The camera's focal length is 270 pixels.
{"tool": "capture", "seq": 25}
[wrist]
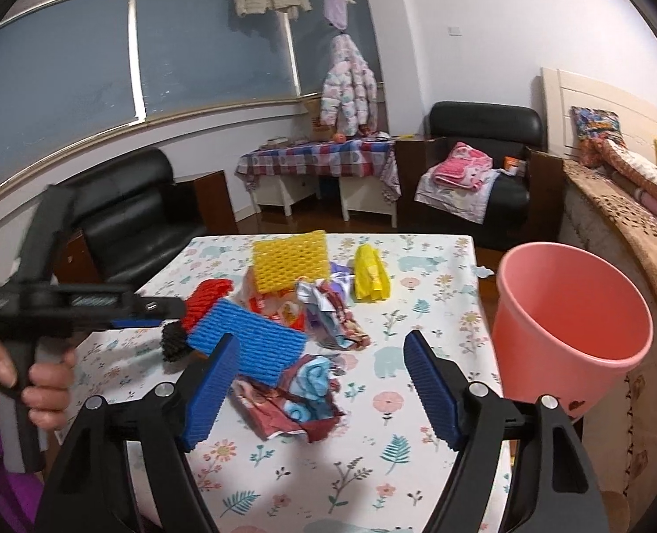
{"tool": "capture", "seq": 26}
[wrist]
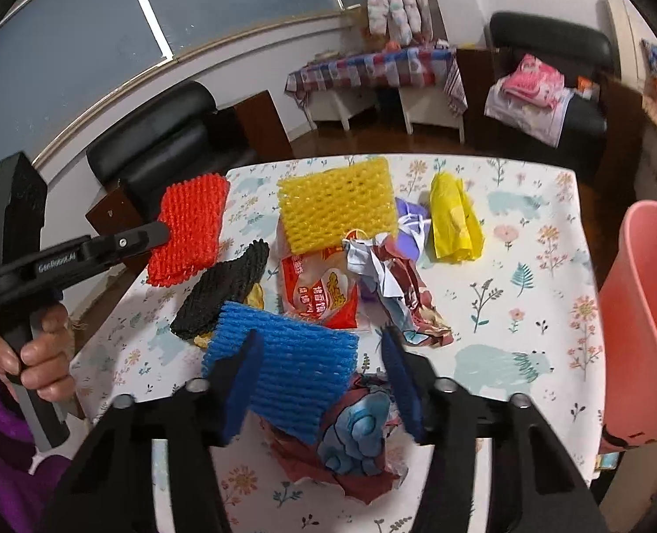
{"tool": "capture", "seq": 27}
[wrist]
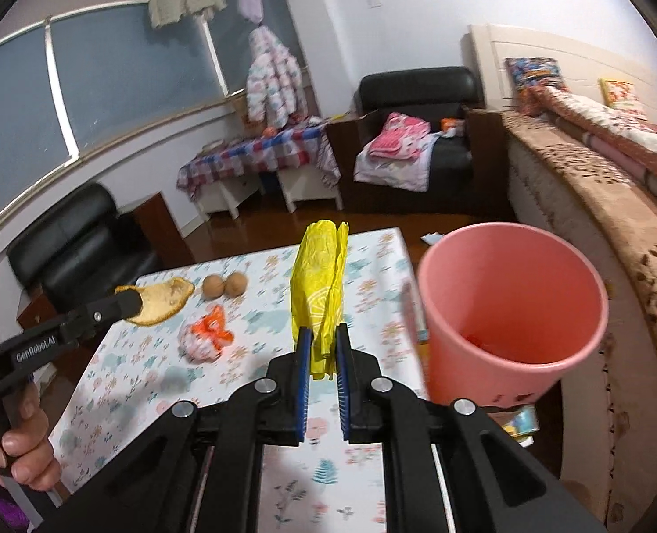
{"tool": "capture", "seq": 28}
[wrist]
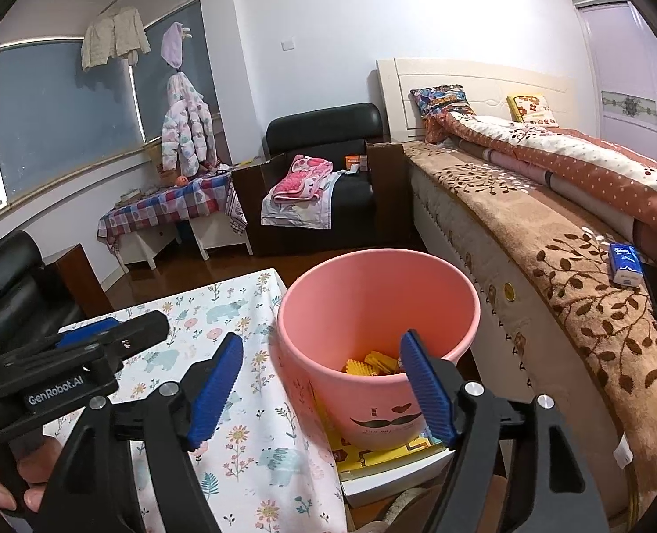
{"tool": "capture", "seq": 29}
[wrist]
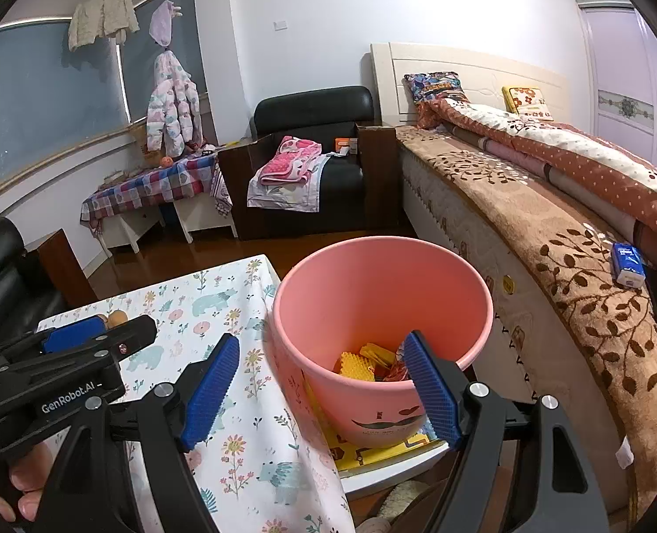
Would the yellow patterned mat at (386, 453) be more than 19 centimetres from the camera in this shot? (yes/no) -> yes
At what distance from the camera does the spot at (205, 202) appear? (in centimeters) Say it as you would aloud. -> one hundred forty-five centimetres
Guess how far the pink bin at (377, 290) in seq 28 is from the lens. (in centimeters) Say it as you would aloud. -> thirty-nine centimetres
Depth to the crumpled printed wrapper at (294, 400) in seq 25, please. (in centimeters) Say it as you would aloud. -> eighteen centimetres
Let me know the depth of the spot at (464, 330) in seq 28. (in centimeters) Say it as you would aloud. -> twenty-six centimetres
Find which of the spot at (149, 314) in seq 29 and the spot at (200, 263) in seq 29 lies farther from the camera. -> the spot at (200, 263) in seq 29
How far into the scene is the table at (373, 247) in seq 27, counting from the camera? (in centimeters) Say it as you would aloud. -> thirty-eight centimetres
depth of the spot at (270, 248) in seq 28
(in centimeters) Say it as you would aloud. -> one hundred fifty-four centimetres
